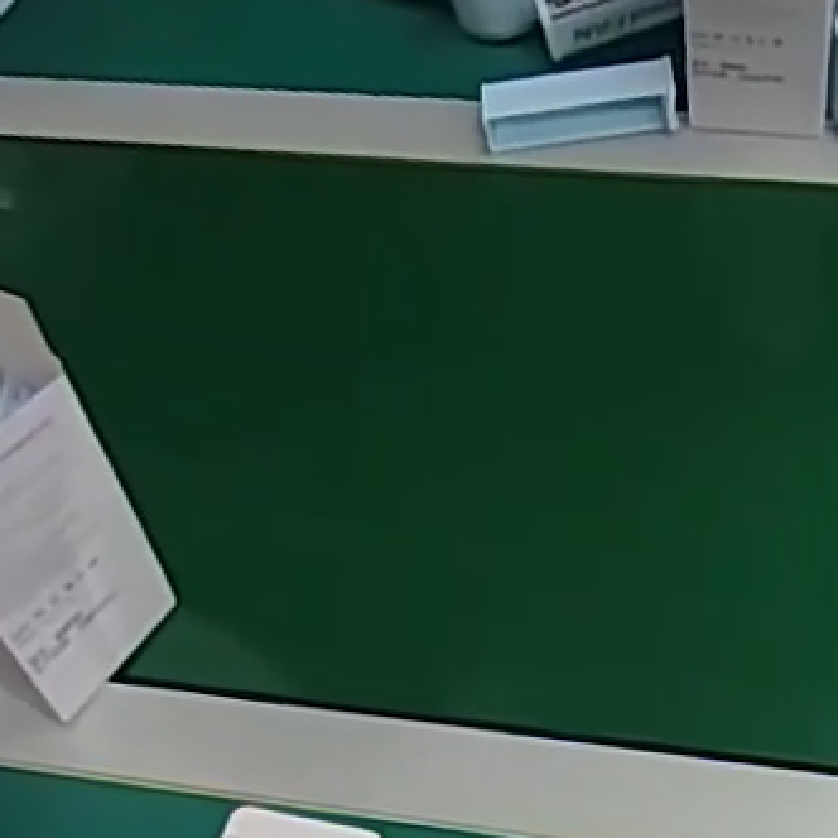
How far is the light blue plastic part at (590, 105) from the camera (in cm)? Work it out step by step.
Edge pixels: (480, 122), (677, 93)
True span ≈ 10.4 cm
Span in pixels = √((677 - 480)² + (122 - 93)²) = 199 px
Focal length ≈ 1420 px
Distance = focal length × true span / span in pixels = 1420 × 10.4 / 199 = 74.2 cm
